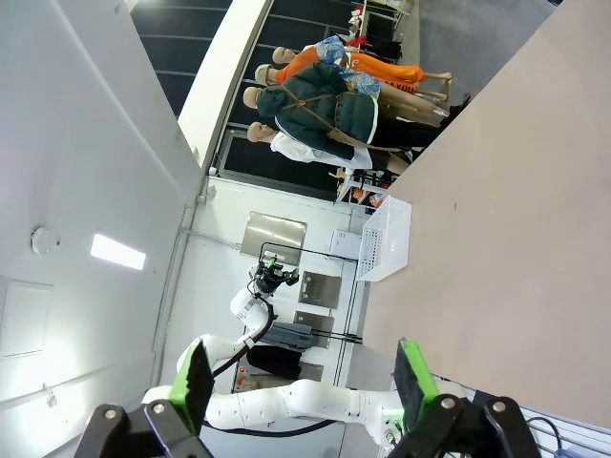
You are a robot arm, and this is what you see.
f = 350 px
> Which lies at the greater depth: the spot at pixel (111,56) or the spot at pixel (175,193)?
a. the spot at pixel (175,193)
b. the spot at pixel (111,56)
a
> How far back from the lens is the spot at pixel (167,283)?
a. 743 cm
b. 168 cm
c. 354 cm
c
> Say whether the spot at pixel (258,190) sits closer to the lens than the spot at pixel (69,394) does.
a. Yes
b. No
b
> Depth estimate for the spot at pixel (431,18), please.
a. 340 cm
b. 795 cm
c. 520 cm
a
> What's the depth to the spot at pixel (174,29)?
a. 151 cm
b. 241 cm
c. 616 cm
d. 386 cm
d
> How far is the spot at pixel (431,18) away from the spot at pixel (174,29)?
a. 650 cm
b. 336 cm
b
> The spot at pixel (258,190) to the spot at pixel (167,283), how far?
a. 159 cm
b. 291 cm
a
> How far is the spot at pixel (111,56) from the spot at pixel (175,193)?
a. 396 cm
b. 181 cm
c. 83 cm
b
